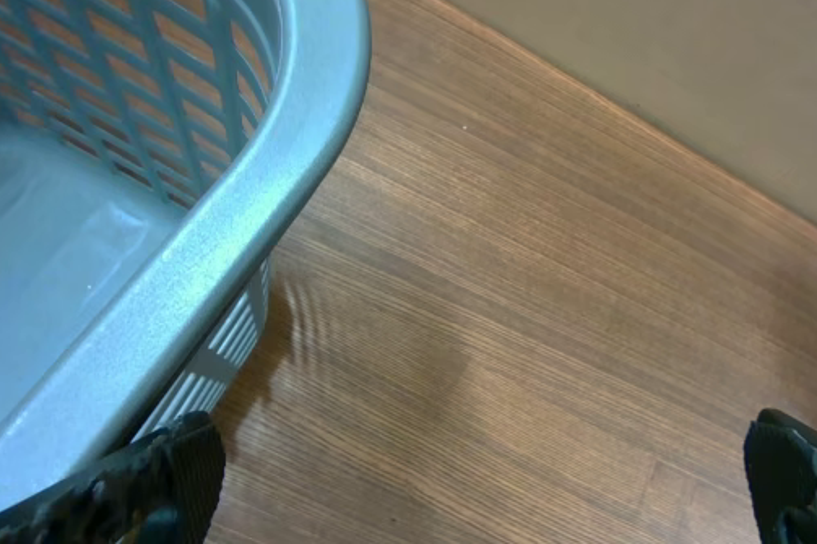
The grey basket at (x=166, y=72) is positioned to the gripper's left.
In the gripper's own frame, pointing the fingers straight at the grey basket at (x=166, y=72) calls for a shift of 5.0 in left and 1.8 in up.
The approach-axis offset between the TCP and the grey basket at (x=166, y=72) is 5.8 in.
